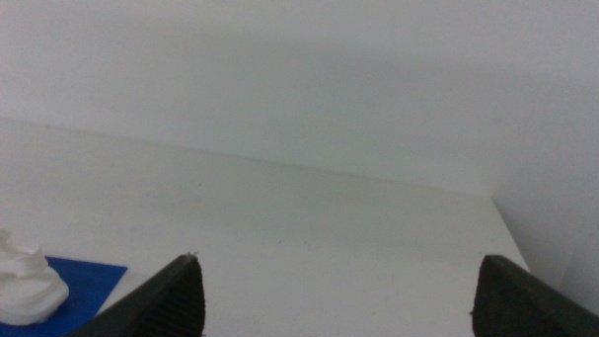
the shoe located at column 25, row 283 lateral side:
left
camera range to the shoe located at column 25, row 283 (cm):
33.1
